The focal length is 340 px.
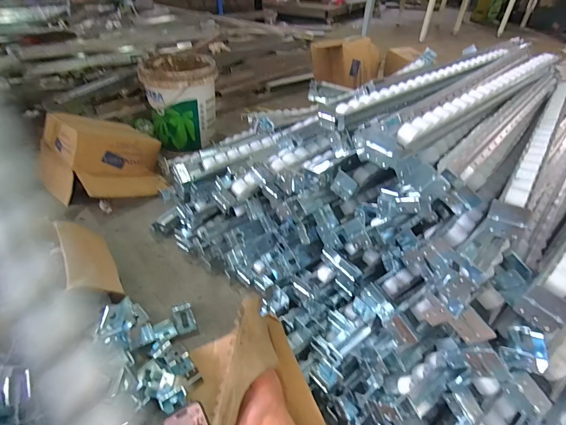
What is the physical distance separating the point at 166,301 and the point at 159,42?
1.779m

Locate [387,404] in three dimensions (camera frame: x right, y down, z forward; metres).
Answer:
(0.164, 0.304, 0.542)

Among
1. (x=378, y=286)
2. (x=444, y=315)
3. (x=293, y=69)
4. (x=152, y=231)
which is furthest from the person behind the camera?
(x=293, y=69)

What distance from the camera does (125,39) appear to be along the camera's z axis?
6.520ft

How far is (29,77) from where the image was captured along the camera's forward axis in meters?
1.613

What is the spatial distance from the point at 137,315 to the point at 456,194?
72.9 centimetres

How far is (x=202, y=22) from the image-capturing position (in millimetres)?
2283

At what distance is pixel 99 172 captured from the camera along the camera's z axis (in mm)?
1145

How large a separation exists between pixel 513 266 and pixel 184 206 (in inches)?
31.72

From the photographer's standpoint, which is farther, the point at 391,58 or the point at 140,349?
the point at 391,58

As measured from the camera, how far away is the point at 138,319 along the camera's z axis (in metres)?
0.792

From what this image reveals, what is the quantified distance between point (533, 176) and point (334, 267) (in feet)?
1.231

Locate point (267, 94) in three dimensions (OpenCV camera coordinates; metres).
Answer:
(-0.097, -0.715, 2.059)

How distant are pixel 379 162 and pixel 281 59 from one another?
6.738ft

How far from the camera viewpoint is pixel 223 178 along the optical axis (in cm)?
82.0

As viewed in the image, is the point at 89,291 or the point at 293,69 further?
the point at 293,69

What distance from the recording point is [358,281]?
2.300 ft

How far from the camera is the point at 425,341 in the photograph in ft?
2.050

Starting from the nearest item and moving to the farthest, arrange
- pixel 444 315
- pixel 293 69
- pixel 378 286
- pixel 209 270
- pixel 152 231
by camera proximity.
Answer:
pixel 444 315, pixel 378 286, pixel 209 270, pixel 152 231, pixel 293 69

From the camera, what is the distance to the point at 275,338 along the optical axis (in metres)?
0.702

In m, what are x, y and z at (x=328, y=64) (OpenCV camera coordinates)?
(0.250, -0.822, 1.900)

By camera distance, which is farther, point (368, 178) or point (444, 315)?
point (368, 178)

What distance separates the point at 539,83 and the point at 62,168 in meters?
1.491
